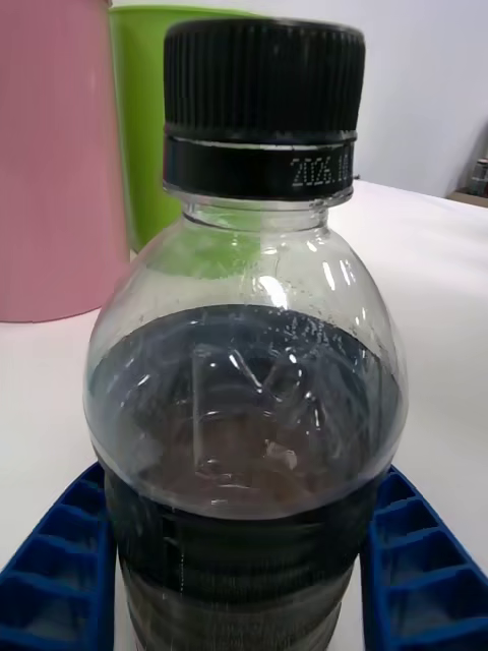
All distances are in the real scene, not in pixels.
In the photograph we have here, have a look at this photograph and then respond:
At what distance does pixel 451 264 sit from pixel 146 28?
39.5 cm

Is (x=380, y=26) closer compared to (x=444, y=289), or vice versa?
(x=444, y=289)

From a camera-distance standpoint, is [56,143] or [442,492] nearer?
[442,492]

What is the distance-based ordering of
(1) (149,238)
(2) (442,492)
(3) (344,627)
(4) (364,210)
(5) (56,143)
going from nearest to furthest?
1. (3) (344,627)
2. (2) (442,492)
3. (5) (56,143)
4. (1) (149,238)
5. (4) (364,210)

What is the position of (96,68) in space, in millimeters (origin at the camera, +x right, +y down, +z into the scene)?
(-100, -177, 271)

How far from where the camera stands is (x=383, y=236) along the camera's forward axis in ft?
1.78

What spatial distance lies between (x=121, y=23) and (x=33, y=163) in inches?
5.79

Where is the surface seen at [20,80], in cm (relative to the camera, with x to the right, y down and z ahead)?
(-13.3, -14.8, 23.7)

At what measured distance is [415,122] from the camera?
928 millimetres

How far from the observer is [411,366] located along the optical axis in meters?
0.30

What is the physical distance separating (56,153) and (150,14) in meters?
0.14

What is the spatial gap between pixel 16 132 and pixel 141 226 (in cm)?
16.1

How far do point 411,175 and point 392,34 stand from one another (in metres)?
0.36

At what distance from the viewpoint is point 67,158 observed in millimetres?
274

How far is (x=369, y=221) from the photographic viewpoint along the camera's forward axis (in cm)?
59.4

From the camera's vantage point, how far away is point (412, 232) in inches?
22.22

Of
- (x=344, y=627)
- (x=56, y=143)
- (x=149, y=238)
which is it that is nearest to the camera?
(x=344, y=627)

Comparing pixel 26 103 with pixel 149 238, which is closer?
pixel 26 103

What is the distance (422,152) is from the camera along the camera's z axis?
3.337ft

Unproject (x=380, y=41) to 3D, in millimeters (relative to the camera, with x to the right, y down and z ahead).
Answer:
(252, -521, 720)

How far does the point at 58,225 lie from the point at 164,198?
116 mm

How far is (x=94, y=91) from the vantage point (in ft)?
0.90

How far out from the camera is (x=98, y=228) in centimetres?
31.5
